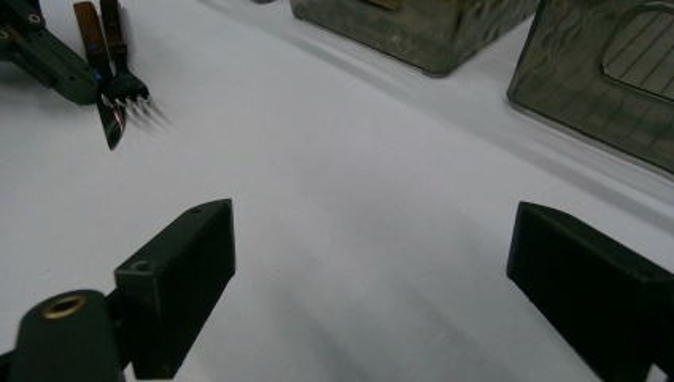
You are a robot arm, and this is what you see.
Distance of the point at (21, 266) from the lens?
About 6 inches

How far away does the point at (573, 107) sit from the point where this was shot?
About 7 inches

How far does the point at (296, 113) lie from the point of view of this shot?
About 8 inches

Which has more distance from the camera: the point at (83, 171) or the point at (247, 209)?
The point at (83, 171)

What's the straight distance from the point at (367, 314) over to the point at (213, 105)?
About 6 inches

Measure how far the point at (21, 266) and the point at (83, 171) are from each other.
About 2 inches

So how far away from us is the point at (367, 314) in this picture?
About 5 inches

